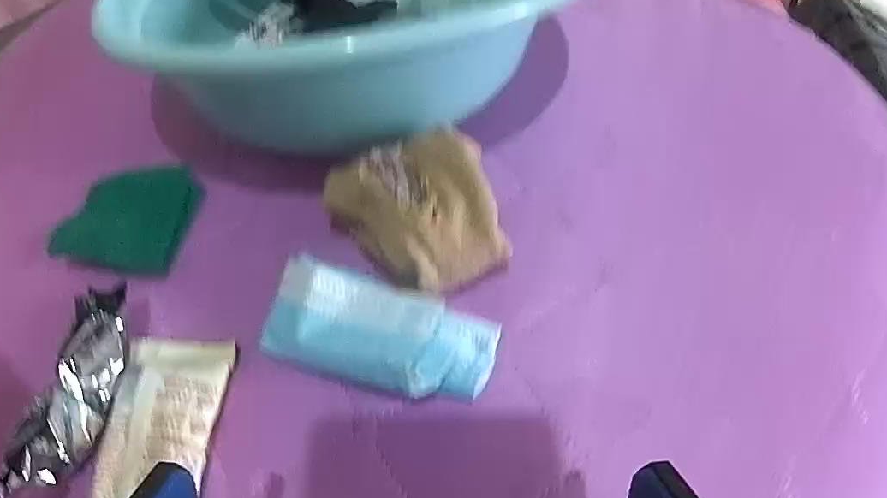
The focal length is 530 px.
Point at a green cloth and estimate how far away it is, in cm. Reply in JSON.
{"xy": [127, 222], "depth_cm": 23.4}
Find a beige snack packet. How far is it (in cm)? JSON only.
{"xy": [161, 409], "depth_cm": 18.7}
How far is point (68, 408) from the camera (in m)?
0.184
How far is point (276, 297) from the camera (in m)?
0.207
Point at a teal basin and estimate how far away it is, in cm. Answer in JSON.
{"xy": [342, 98], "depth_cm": 20.3}
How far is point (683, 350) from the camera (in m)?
0.198
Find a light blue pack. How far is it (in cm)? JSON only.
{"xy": [380, 338], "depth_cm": 18.0}
